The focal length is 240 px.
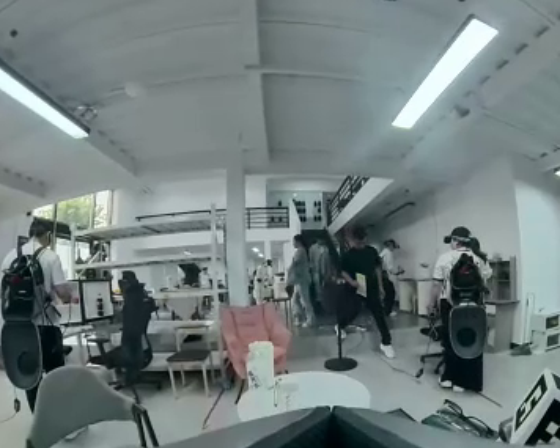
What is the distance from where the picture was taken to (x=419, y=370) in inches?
77.81

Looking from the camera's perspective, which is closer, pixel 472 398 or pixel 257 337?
pixel 472 398

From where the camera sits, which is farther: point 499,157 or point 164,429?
point 499,157

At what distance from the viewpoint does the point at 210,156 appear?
339.7 centimetres

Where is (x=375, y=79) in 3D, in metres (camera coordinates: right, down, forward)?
(0.791, -1.366, 2.025)

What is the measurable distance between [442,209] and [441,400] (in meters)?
3.497

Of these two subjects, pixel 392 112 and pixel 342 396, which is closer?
pixel 342 396

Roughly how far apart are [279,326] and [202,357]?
84.2cm

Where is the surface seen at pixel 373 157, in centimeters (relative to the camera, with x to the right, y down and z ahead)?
(132.5, -102.0, 340.1)

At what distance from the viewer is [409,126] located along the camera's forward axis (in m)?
2.001

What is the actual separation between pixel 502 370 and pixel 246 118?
4.046 m

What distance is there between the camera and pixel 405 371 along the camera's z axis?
2055mm

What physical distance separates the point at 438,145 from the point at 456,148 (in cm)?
59.9

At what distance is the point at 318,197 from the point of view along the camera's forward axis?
615.3cm

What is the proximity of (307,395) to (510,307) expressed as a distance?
3.314m

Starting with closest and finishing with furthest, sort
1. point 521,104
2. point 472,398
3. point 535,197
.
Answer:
point 472,398
point 521,104
point 535,197

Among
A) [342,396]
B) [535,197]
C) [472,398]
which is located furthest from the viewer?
[535,197]

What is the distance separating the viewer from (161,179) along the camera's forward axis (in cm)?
360.0

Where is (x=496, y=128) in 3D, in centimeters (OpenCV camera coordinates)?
(250.1, -137.0, 223.0)

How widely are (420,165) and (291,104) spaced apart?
2.204m

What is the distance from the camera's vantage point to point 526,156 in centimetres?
252.2

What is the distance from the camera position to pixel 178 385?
214.2cm

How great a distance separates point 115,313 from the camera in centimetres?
246.9
